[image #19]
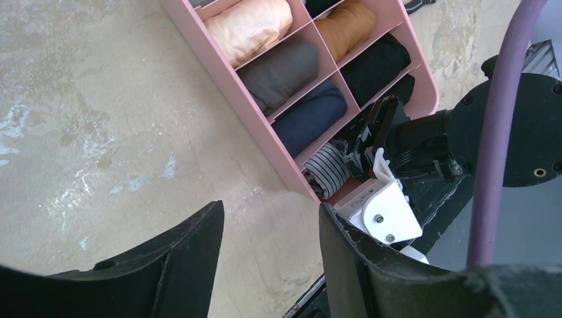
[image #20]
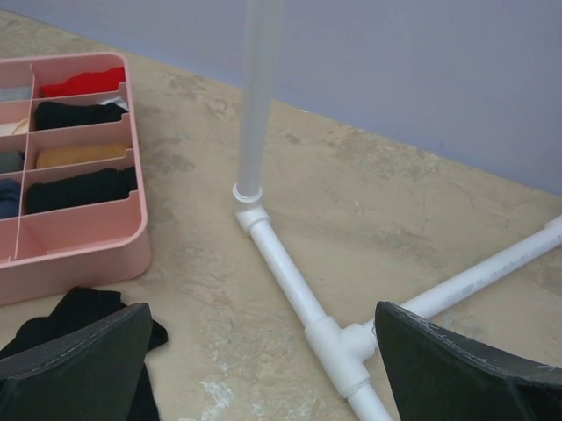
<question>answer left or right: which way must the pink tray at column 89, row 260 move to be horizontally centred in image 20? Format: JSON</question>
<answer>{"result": "right"}</answer>
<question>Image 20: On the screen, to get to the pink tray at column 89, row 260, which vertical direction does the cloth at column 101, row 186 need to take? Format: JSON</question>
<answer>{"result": "down"}</answer>
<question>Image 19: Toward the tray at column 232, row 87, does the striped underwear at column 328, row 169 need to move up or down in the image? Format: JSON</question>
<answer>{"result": "up"}</answer>
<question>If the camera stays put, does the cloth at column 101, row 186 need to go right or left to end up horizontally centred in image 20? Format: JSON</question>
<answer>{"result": "right"}</answer>
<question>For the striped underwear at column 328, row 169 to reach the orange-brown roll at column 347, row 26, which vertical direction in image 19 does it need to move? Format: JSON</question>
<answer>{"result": "up"}</answer>
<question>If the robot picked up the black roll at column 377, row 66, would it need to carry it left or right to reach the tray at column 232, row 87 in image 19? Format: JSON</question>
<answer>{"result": "left"}</answer>
